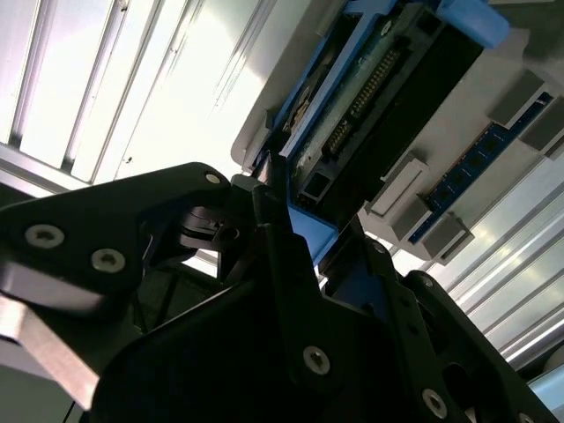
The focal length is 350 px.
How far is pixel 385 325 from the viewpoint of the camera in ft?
0.29

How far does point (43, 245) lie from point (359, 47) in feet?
0.42

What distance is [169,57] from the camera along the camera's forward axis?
23.8cm

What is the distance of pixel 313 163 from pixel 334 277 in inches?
1.71

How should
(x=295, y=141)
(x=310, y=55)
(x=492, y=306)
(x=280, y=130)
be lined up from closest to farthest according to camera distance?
(x=295, y=141) → (x=280, y=130) → (x=310, y=55) → (x=492, y=306)

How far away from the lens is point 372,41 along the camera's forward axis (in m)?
0.13

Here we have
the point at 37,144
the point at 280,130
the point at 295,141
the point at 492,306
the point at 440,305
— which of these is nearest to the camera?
the point at 440,305

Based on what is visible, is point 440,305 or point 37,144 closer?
point 440,305

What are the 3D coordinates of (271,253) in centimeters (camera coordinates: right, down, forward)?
(-0.2, 1.1, 8.7)

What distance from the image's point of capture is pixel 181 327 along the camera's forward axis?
2.70 inches

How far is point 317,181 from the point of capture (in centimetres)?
12.7

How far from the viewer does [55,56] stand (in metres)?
0.24

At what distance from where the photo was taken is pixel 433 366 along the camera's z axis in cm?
7.9

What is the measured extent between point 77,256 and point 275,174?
0.08m

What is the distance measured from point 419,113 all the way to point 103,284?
0.10 meters

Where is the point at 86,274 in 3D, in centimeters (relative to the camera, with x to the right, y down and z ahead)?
(-3.6, 1.2, 6.4)

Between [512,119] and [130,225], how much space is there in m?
0.25

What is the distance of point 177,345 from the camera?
0.213 ft

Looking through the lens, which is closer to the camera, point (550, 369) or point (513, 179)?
point (513, 179)

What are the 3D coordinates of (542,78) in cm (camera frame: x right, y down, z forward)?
(17.1, -8.5, 22.5)

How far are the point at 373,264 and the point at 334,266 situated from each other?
22mm

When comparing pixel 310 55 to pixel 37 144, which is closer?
pixel 310 55

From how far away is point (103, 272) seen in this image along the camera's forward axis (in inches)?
2.61
